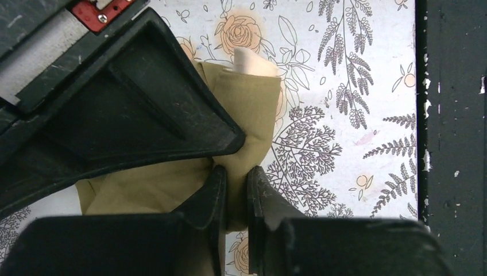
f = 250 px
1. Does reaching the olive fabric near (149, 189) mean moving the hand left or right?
Left.
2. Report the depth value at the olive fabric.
5.9 inches.
